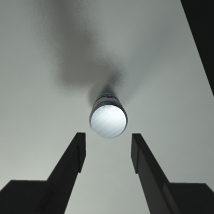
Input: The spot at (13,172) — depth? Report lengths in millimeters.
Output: 377
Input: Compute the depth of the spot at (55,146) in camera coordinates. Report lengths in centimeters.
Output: 36.1
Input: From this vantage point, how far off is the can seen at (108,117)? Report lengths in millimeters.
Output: 216
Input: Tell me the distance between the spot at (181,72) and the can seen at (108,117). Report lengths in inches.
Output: 9.1
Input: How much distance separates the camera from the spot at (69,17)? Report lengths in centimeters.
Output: 29.0
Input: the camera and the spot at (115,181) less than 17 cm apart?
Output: no
